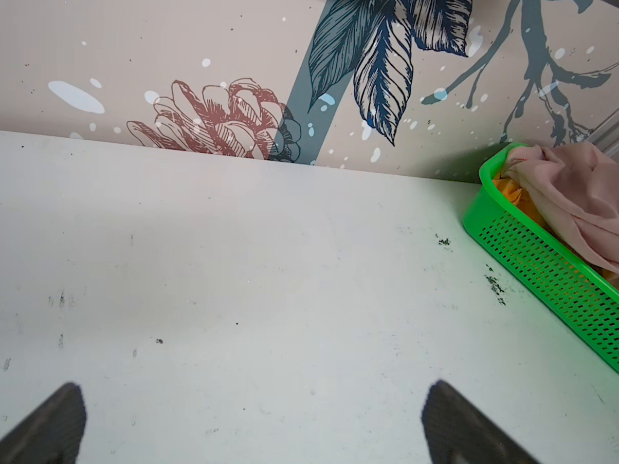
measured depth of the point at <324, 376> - 0.38 m.
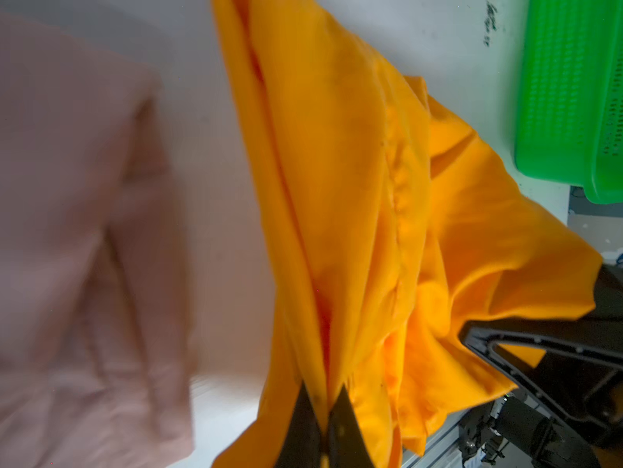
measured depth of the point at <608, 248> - 0.50 m.
